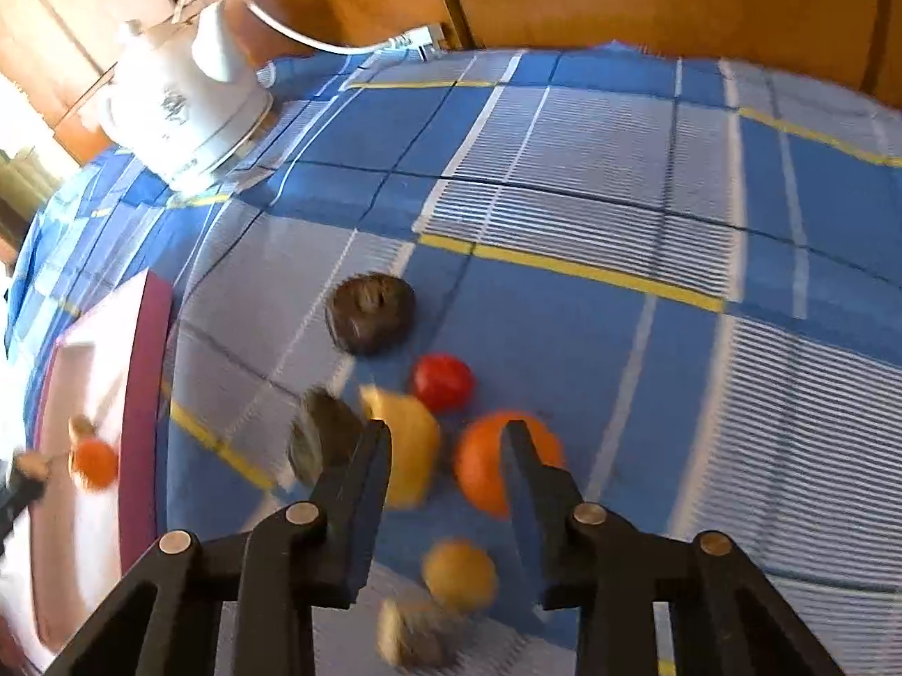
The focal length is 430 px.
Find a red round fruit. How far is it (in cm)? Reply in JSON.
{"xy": [439, 376], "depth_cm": 17.7}
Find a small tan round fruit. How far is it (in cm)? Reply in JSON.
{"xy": [459, 574], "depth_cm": 13.4}
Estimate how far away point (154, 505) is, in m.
0.202
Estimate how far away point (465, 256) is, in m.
0.226
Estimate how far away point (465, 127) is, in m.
0.279
